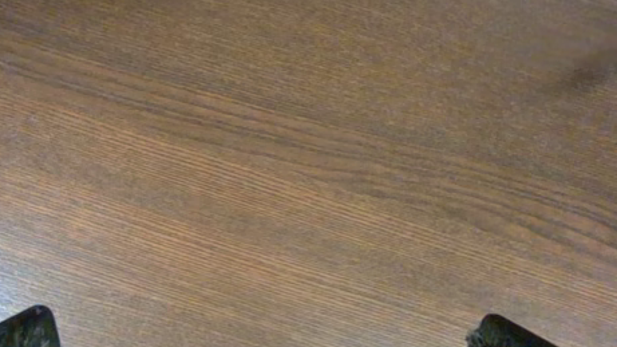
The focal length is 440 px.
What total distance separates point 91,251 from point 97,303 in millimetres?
32

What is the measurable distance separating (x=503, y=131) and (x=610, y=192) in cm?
8.2

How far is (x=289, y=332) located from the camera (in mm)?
271

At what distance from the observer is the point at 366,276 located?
0.914 ft

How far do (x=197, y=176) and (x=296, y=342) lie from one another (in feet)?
0.398

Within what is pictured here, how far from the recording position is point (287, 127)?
0.918ft

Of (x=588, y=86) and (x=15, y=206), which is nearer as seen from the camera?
(x=15, y=206)

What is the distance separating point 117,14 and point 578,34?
0.308 metres

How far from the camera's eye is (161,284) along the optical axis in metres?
0.264

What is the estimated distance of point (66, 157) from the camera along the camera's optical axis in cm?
26.2

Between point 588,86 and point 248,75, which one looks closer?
point 248,75

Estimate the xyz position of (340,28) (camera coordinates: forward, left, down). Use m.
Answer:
(0.289, -0.021, -0.095)

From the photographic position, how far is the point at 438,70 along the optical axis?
11.59 inches

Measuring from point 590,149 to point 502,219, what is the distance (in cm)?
7.7

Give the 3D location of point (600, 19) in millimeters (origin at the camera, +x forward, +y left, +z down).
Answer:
(310, -198, -104)

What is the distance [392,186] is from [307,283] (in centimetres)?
8.2

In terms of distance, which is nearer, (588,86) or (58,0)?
(58,0)

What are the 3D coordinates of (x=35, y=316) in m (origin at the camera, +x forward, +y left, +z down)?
(0.081, 0.054, 0.028)

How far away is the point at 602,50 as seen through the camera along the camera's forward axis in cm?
30.9

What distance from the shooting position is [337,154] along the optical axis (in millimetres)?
282

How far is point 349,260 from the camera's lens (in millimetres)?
278
